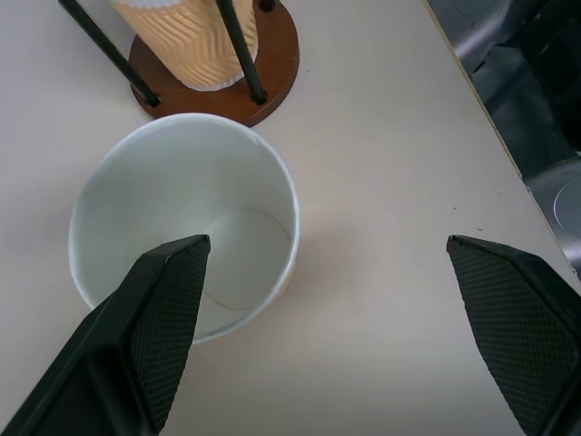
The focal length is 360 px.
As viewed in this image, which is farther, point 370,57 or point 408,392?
point 370,57

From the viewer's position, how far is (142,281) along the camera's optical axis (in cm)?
7.0

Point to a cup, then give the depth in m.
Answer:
(196,194), 0.165 m

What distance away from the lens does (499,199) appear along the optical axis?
18.9 centimetres

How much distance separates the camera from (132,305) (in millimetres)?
64

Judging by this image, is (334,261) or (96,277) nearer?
(96,277)

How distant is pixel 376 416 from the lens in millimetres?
176

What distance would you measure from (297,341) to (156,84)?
0.170m

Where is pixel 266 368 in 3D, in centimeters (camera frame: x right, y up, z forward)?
(-1.3, -7.7, 18.3)

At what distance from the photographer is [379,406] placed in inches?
6.95

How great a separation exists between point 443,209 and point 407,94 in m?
0.071

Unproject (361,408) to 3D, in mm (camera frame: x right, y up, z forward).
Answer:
(35, -95, 178)

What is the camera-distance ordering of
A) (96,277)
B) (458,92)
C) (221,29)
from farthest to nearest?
(458,92) → (221,29) → (96,277)

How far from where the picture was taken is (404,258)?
0.618ft

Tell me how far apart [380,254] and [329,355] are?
59mm

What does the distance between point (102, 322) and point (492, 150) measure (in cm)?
20.3

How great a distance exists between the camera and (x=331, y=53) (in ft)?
0.718

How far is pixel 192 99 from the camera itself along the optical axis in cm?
21.1
